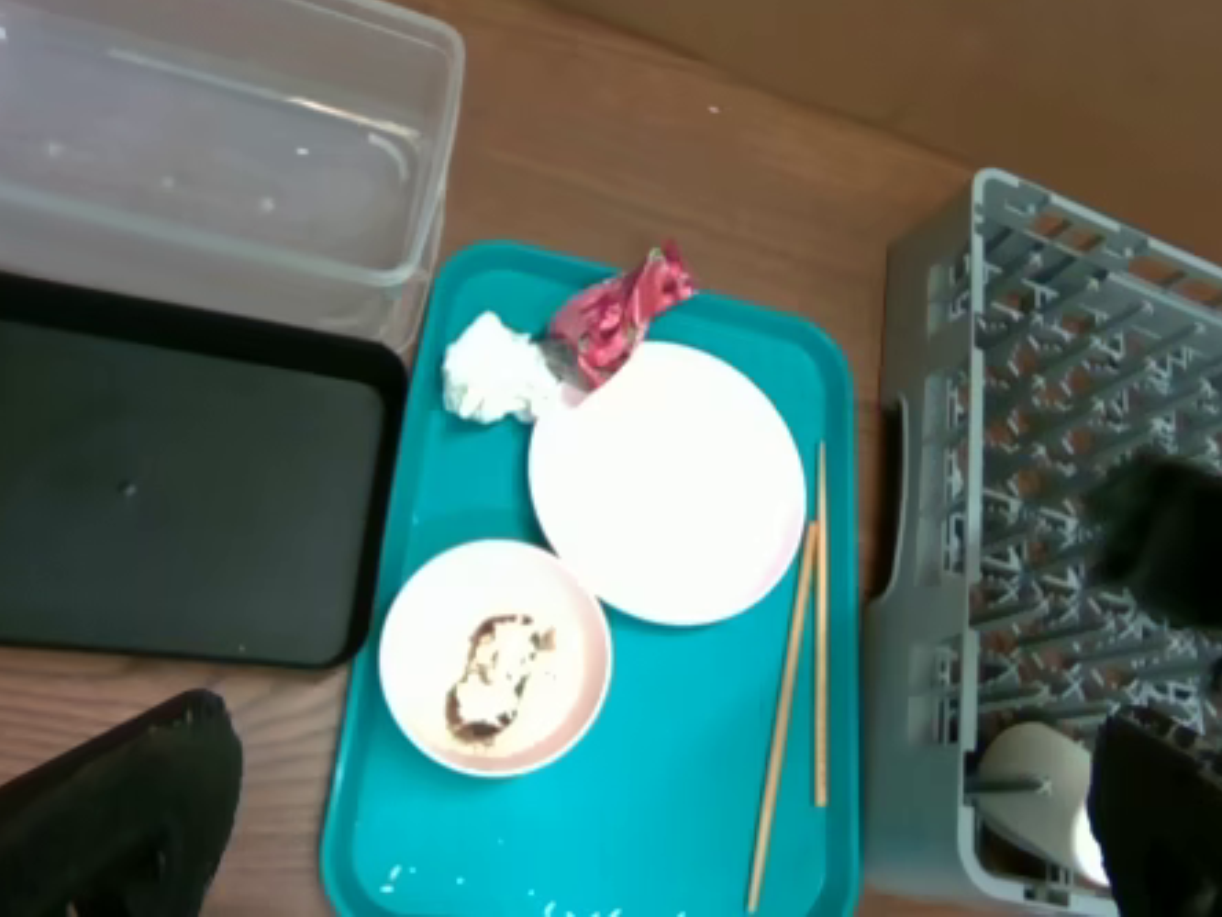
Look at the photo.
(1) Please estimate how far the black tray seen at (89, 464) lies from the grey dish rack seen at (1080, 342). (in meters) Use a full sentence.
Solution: Between the black tray seen at (89, 464) and the grey dish rack seen at (1080, 342), the distance is 0.694 m.
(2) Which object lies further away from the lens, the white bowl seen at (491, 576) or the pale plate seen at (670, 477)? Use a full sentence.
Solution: Of the two, the white bowl seen at (491, 576) and the pale plate seen at (670, 477), the farther is the pale plate.
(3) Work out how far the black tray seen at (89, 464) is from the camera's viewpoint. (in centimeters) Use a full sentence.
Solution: The camera sees the black tray seen at (89, 464) at a depth of 46.8 cm.
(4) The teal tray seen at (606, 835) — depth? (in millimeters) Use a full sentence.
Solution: The teal tray seen at (606, 835) lies at roughly 493 mm from the camera.
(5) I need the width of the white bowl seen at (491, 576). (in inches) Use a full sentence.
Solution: The breadth of the white bowl seen at (491, 576) is about 4.8 in.
